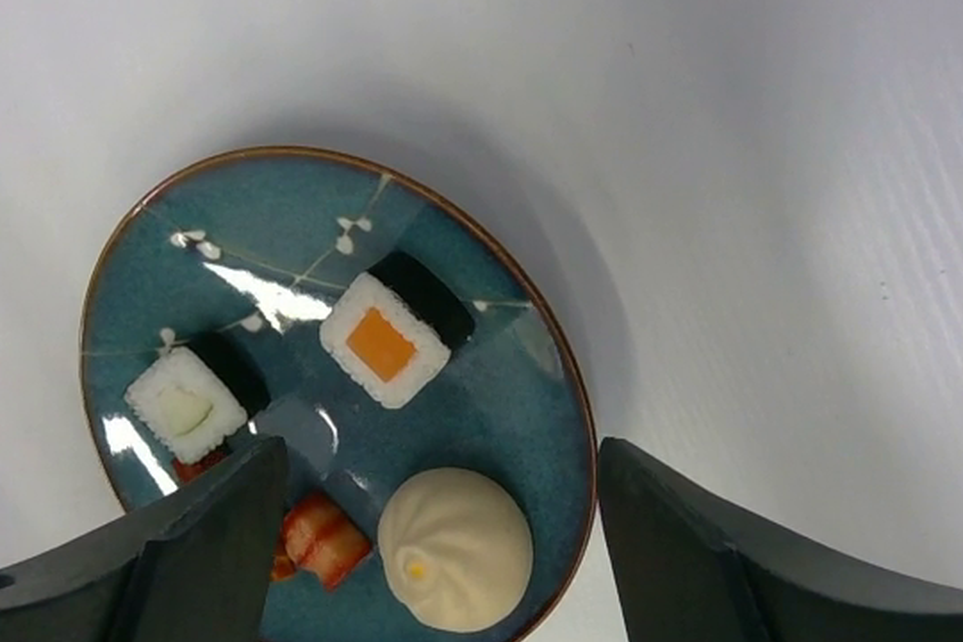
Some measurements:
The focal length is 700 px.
Image-space vertical direction of the dark teal plate seen at column 245, row 248 relative to the food seen at column 453, row 535: up or down?
A: down
B: up
B
When the food seen at column 453, row 535 is moved to the dark teal plate seen at column 245, row 248, does it go right or left in the photo?
A: right
B: left
B
